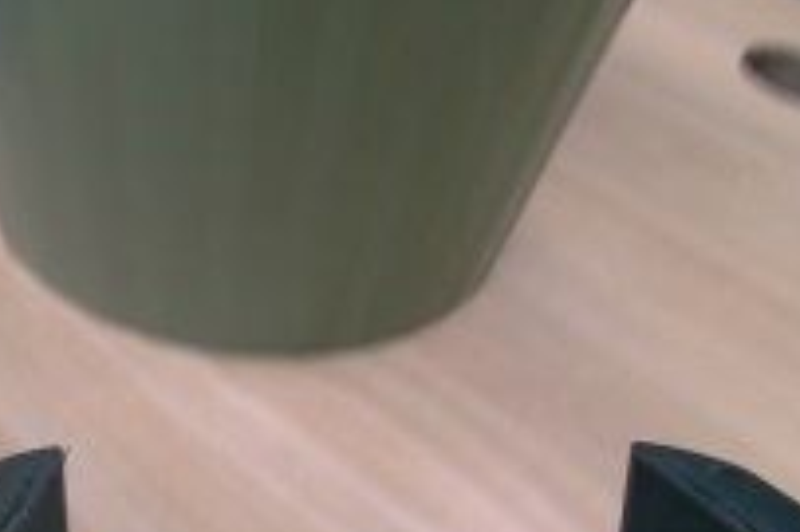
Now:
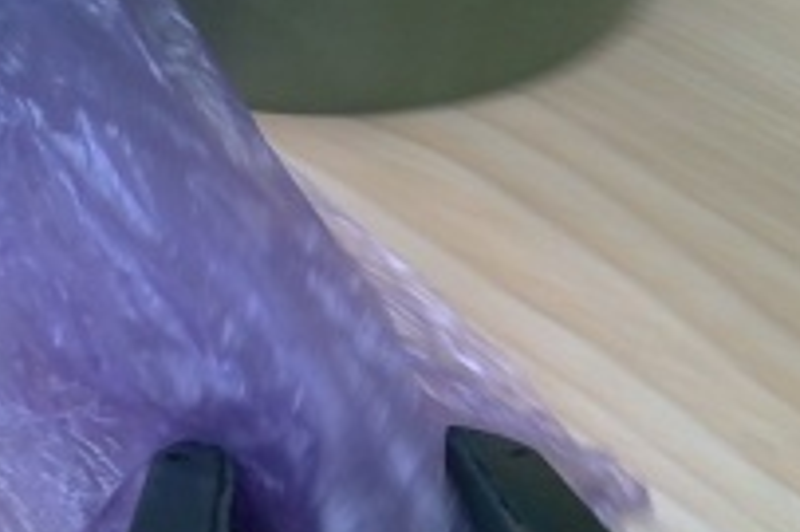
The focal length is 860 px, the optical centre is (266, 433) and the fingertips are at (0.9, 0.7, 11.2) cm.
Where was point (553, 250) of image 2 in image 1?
[434, 469]
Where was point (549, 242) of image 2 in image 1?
[431, 463]
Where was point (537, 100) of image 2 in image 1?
[424, 347]
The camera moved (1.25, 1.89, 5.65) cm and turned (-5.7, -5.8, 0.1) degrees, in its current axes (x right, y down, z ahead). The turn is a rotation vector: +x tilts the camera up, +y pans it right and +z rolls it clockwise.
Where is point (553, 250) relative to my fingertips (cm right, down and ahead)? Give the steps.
Match in image 1: (434, 469)
Lens distortion: small
Without the rotation = (434, 469) rotated by (5.7, 5.8, -0.1) degrees = (527, 383)
Shift in y = 383 - 250 = 133 px
Pixels from centre = 383 - 433 = -50 px
Depth = (focal length * move down - pixels from centre * move ahead) / shift = (860 * 1.89 - (-50) * 5.65) / 133 = (1625.4 - (-282.5)) / 133 = 1907.9 / 133 = 14.3 cm
Right of the camera = (x - centre x) * depth / focal length = (553 - 266) * 14.3 / 860 = 4.8 cm
Down from the camera = (y - centre y) * depth / focal length = (250 - 433) * 14.3 / 860 = -3.0 cm
From the fingertips = (right, down, depth) - fingertips = (4.8, -3.0, 14.3) - (0.9, 0.7, 11.2) = (3.9, -3.7, 3.1) cm
Would closing now pinch that exact spot? no
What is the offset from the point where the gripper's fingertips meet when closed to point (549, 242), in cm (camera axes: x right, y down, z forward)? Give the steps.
Match in image 1: (431, 463)
Lens distortion: small
Without the rotation = (431, 463) rotated by (5.7, 5.8, -0.1) degrees = (524, 377)
Shift in y = 377 - 242 = 135 px
Pixels from centre = 377 - 433 = -56 px
Depth = (focal length * move down - pixels from centre * move ahead) / shift = (860 * 1.89 - (-56) * 5.65) / 135 = (1625.4 - (-316.4)) / 135 = 1941.8 / 135 = 14.4 cm
Right of the camera = (x - centre x) * depth / focal length = (549 - 266) * 14.4 / 860 = 4.7 cm
Down from the camera = (y - centre y) * depth / focal length = (242 - 433) * 14.4 / 860 = -3.2 cm
From the fingertips = (right, down, depth) - fingertips = (4.7, -3.2, 14.4) - (0.9, 0.7, 11.2) = (3.8, -3.9, 3.2) cm
Would closing now pinch that exact spot? no
